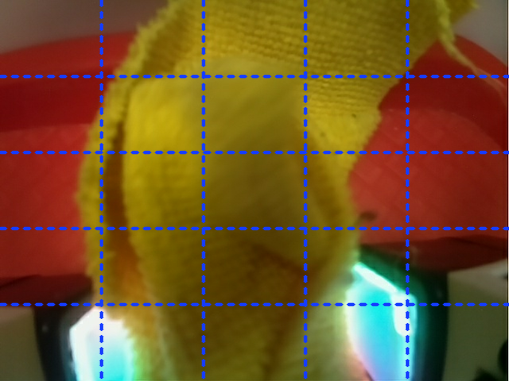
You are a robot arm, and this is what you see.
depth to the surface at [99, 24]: 8.0 cm
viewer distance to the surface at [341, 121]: 6.9 cm
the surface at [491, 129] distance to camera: 7.3 cm
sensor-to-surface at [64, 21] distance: 7.9 cm
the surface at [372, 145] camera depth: 7.0 cm
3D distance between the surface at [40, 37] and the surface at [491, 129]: 14.8 cm
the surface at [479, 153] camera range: 7.1 cm
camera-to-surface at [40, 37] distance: 7.9 cm
